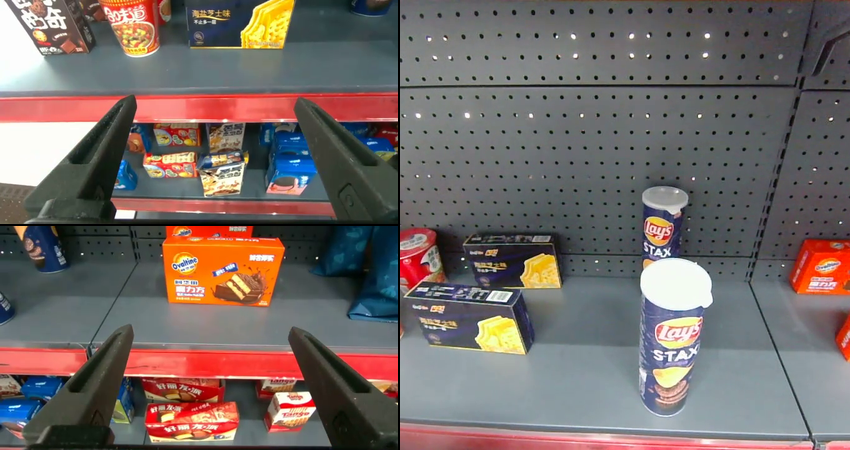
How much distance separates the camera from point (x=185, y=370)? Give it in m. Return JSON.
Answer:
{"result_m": 0.296}
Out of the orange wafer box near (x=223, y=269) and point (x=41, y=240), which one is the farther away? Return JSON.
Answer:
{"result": "point (x=41, y=240)"}
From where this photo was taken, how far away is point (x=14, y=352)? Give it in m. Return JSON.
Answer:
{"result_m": 0.288}
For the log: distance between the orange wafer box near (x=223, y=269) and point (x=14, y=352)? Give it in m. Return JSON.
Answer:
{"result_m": 0.324}
